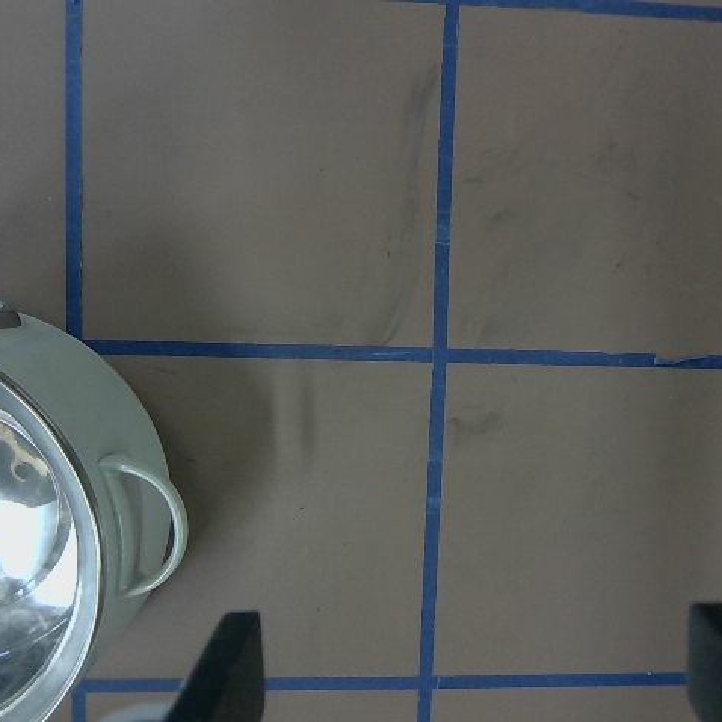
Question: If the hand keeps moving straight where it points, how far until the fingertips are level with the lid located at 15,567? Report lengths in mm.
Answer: about 244 millimeters

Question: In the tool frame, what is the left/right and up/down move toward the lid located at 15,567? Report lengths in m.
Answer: left 0.249 meters, down 0.085 meters

